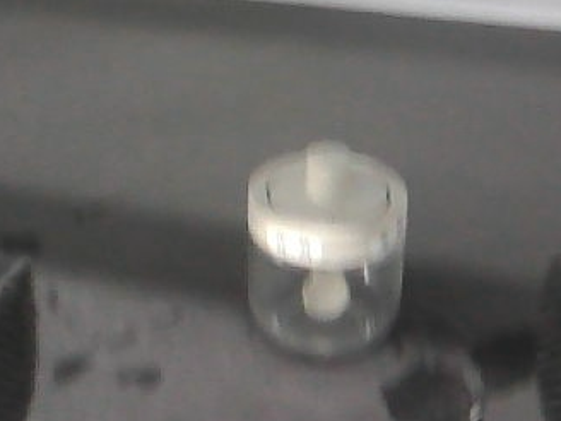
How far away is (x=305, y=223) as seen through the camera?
399 millimetres

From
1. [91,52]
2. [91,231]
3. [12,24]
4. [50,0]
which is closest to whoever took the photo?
[91,231]

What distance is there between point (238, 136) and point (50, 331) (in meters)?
0.244

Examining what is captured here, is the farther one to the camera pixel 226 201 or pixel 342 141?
pixel 342 141

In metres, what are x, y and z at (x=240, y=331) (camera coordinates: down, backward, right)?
(0.063, -0.453, -0.020)

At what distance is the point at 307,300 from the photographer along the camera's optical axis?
41.5 cm

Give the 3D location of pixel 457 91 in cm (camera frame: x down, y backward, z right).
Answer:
(-10.3, -72.6, 15.5)

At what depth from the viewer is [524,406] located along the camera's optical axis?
413 millimetres

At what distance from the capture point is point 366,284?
16.25 inches

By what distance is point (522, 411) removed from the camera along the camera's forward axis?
0.411m

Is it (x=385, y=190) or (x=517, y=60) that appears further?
(x=517, y=60)

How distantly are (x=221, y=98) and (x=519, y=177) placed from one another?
25.8 centimetres

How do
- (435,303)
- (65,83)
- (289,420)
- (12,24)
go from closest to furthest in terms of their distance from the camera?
(289,420), (435,303), (65,83), (12,24)

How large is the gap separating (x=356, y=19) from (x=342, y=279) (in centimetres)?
55.1

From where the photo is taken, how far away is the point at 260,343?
1.461 feet

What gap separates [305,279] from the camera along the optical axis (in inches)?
16.08

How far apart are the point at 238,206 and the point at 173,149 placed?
96 millimetres

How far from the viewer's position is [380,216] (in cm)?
40.8

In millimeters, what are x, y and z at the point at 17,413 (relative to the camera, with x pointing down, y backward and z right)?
(24, -107, -32)

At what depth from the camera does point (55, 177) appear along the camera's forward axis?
594 millimetres

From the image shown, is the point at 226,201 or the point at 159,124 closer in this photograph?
the point at 226,201

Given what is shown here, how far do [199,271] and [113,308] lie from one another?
0.055m

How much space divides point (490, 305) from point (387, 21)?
1.604 feet
